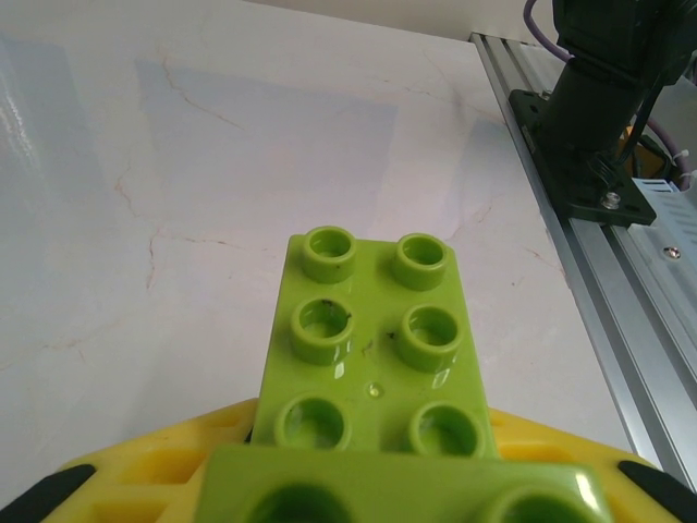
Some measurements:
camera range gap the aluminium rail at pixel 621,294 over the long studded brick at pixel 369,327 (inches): 6.5
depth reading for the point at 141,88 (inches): 13.2
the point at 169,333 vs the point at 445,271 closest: point at 445,271
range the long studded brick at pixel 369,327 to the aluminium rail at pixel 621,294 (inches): 8.9
